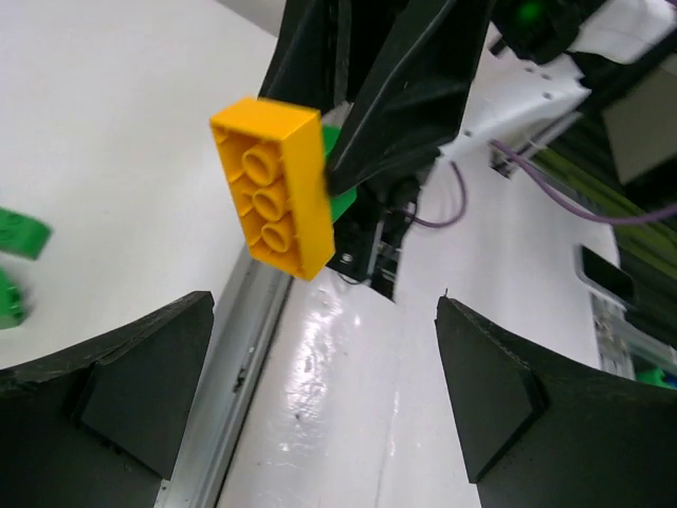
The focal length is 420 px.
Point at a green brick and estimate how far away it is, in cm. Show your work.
Pixel: (24, 235)
Edges: (14, 254), (27, 216)
Span in pixels = √((27 − 14)² + (254 − 216)²) = 40 px
Real span ≈ 3.4 cm
Depth = focal length × real span ÷ span in pixels = 420 × 3.4 ÷ 40 = 35.7 cm
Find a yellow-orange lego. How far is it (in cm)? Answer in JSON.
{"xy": [269, 140], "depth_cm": 12.6}
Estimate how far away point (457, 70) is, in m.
0.17
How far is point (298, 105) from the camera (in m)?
0.18
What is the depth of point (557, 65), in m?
0.44
